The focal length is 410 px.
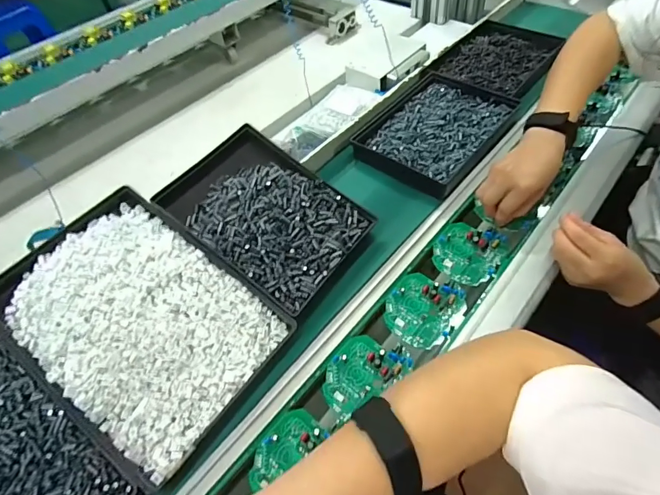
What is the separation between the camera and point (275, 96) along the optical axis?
36.86 inches

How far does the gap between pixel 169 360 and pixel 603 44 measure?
64.2cm

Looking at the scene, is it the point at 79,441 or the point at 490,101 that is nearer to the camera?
the point at 79,441

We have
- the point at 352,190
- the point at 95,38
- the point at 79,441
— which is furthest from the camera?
the point at 95,38

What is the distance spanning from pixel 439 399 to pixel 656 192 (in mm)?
507

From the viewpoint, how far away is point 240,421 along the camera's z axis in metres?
0.422

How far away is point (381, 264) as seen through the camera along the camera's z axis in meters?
0.515

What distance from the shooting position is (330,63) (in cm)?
100.0

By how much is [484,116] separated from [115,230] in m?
0.543

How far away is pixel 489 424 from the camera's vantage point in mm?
281

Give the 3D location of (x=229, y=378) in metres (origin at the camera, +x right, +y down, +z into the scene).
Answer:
(-0.100, 0.130, 0.423)

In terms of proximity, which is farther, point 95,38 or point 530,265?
point 95,38

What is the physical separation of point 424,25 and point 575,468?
3.762 feet

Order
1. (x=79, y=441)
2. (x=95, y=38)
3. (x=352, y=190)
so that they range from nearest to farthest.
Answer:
(x=79, y=441) → (x=352, y=190) → (x=95, y=38)

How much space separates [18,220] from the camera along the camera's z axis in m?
0.765

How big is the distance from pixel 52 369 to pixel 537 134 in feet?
1.914

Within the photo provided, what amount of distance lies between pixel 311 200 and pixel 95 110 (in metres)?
0.784

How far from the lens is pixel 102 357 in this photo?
416mm

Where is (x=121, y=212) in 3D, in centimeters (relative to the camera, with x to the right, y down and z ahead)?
(-25.6, -4.5, 50.6)

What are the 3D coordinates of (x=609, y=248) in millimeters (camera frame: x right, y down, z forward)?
(301, 0, 434)

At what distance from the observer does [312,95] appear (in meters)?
0.934

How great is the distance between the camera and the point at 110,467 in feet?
1.260

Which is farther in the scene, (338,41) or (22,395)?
(338,41)
